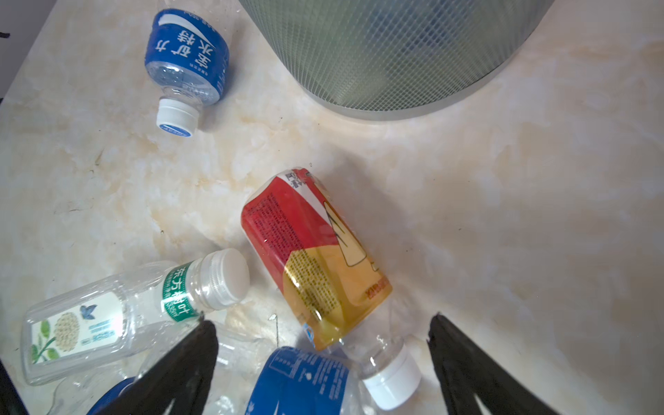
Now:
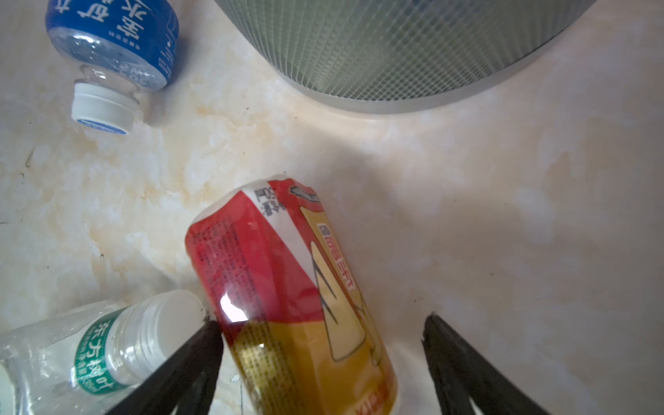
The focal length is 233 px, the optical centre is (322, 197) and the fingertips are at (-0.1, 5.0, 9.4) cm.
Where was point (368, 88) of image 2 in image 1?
[372, 102]
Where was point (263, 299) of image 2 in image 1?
[300, 235]
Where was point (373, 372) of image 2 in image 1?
[374, 276]
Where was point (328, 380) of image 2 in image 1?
[346, 276]
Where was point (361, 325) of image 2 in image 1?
[362, 249]
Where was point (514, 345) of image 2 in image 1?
[475, 276]
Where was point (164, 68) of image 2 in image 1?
[219, 88]
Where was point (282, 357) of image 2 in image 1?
[316, 267]
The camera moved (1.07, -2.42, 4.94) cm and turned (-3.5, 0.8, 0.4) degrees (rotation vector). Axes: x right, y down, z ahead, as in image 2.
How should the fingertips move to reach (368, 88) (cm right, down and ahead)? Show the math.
Match in image 1: (372, 102)
Lens distortion: small
Without the rotation = (372, 102) rotated by (3.5, -0.8, -0.4) degrees = (369, 85)
Shift in y = 85 - 88 = -3 px, too small to triangulate
Depth ≈ 10.8 cm
Right of the camera ≈ 2.1 cm
Down from the camera ≈ -4.7 cm
From the fingertips = (right, down, depth) - fingertips = (2.1, -4.7, 10.8) - (-0.1, 5.0, 9.4) = (2.2, -9.7, 1.4) cm
Between the fingers? no
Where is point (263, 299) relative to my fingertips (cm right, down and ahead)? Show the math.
Match in image 1: (300, 235)
Lens distortion: small
Without the rotation = (300, 235) rotated by (3.5, -0.8, -0.4) degrees = (297, 221)
Shift in y = 221 - 299 = -78 px
Pixels from centre = 221 - 197 = 24 px
Depth = (focal length * move down - pixels from centre * move ahead) / shift = (233 * (-2.42) - 24 * 4.94) / (-78) = (-563.86 - 118.56) / (-78) = -682.42 / (-78) = 8.7 cm
Right of the camera ≈ -2.2 cm
Down from the camera ≈ 3.6 cm
From the fingertips = (right, down, depth) - fingertips = (-2.2, 3.6, 8.7) - (-0.1, 5.0, 9.4) = (-2.1, -1.4, -0.7) cm
Between the fingers? maybe
